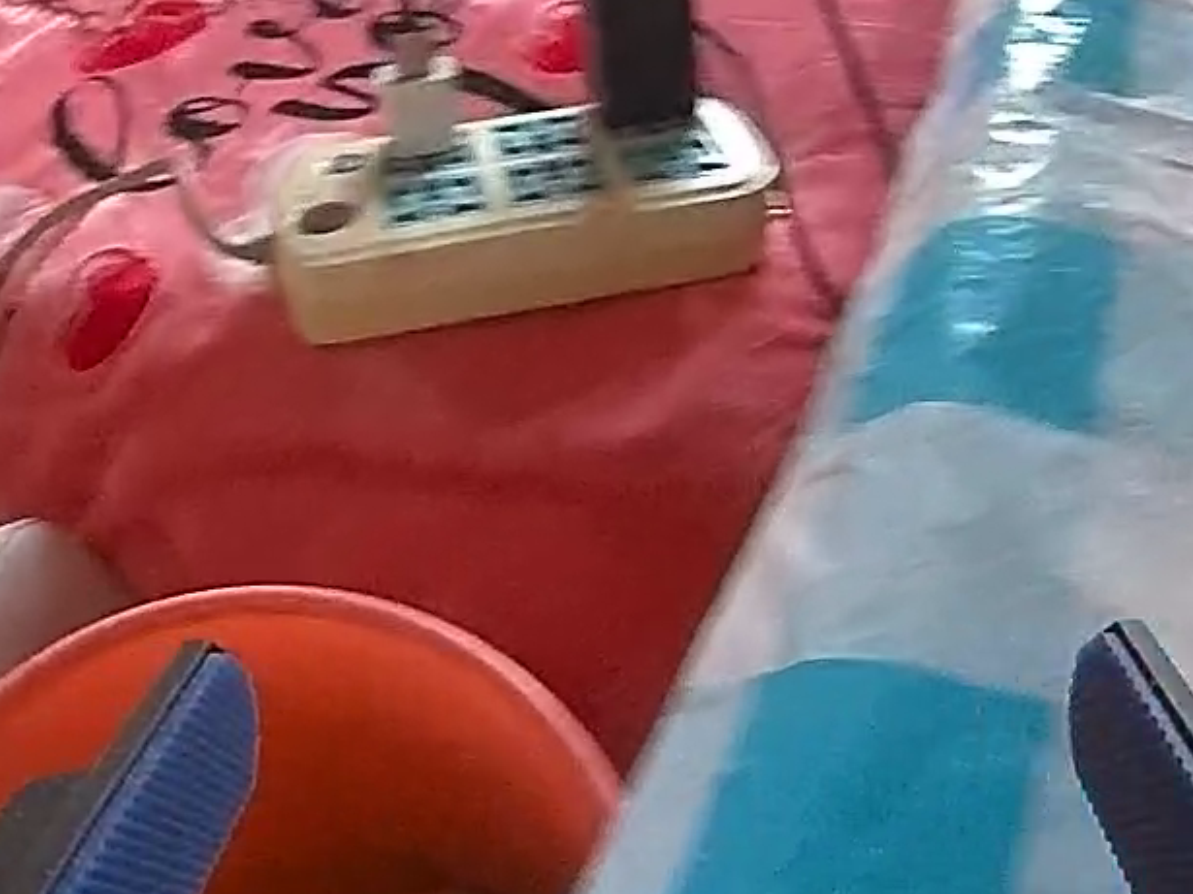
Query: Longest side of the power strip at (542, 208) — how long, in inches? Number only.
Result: 6.5
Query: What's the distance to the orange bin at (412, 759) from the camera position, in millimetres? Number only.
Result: 316
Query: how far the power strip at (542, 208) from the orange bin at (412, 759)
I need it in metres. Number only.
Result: 0.175
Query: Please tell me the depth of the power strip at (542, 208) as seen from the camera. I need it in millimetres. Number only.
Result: 378
